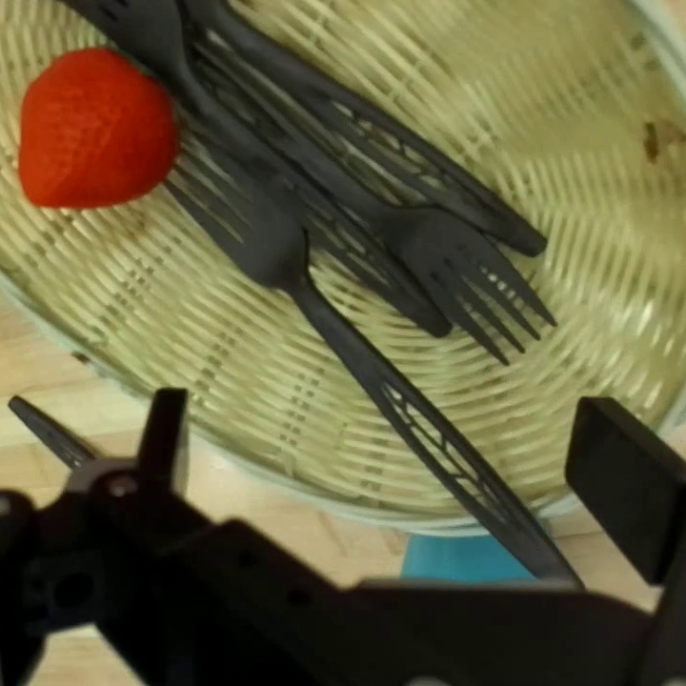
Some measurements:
1. I need the width of the red strawberry-like fruit @ 97,129. Give it in cm. Round it.
around 4 cm
2. Give the depth of the woven oval basket @ 595,172 relative to the camera. Give it in cm. Round it.
around 19 cm
